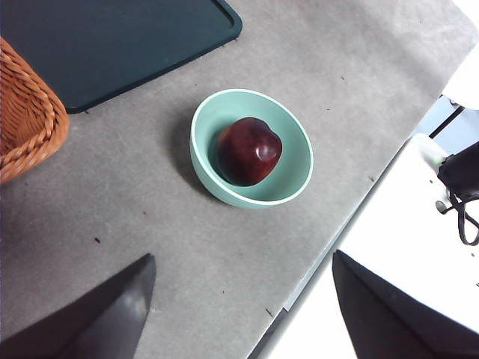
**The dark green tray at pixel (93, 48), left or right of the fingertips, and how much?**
6.0 inches to the left

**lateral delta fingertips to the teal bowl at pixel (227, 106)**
0.8 inches to the left

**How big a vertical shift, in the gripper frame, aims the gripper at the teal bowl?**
0.8 inches up

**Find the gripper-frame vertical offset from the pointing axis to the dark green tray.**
2.9 inches up

